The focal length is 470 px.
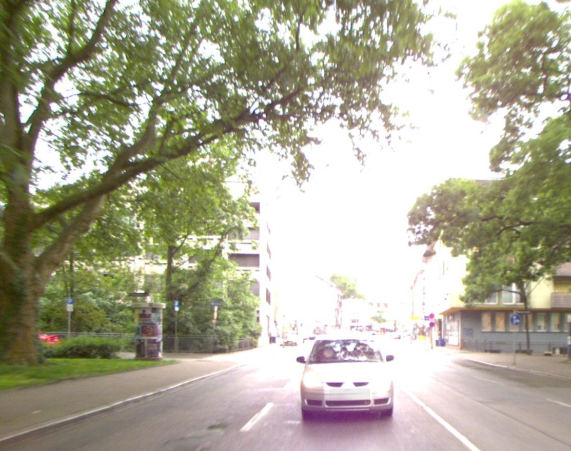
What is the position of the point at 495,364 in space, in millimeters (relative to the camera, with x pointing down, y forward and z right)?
(7261, 23106, 11343)

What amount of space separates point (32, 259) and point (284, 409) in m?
10.5

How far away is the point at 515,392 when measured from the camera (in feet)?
38.0

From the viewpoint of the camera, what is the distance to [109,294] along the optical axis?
44.1 m

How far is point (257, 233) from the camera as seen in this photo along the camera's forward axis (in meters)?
56.6

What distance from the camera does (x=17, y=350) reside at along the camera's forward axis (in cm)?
1473

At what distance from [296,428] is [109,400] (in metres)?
5.65

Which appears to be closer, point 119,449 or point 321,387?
point 119,449

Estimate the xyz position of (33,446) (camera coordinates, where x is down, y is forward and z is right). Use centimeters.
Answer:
(347, 728, -396)

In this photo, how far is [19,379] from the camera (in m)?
13.3

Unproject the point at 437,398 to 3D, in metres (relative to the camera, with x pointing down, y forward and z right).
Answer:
(4.14, 10.43, 3.72)

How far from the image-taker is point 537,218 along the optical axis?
26.5 m

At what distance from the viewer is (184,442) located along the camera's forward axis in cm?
696

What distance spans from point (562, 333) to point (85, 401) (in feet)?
136

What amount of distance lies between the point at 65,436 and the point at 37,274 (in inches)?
379

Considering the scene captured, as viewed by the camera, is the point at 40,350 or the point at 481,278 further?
the point at 481,278

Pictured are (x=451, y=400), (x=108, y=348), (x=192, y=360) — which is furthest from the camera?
(x=192, y=360)

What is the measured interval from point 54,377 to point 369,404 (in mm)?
10430

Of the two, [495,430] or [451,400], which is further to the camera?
[451,400]

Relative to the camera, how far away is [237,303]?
3983cm

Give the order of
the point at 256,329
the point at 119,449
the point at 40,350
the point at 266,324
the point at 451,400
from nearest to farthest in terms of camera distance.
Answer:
1. the point at 119,449
2. the point at 451,400
3. the point at 40,350
4. the point at 256,329
5. the point at 266,324

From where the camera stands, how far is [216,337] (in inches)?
1274

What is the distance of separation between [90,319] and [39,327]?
2263 cm
